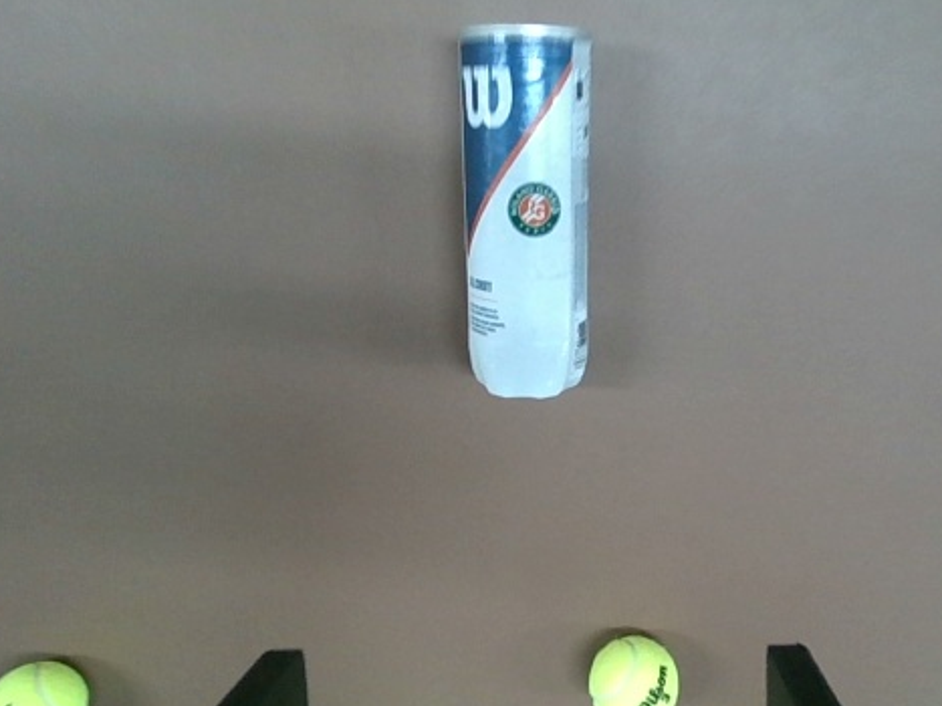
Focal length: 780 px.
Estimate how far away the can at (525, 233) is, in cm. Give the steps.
True size: about 20.7 cm
Edges: (525, 25), (525, 396)
Size in pixels = 396 - 25 = 371 px
Distance from the camera = focal length * true size / size in pixels = 780 * 20.7 / 371 = 43.5 cm
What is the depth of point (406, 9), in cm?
46.5
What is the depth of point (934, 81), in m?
0.478
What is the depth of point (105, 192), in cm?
49.9
